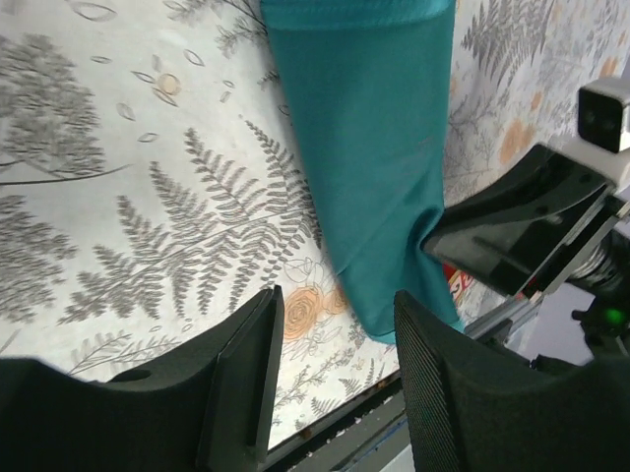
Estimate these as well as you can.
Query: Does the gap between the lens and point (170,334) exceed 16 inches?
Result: no
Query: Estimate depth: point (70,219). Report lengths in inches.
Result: 6.1 inches
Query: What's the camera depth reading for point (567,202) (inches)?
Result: 9.7 inches
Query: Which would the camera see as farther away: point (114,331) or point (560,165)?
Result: point (560,165)
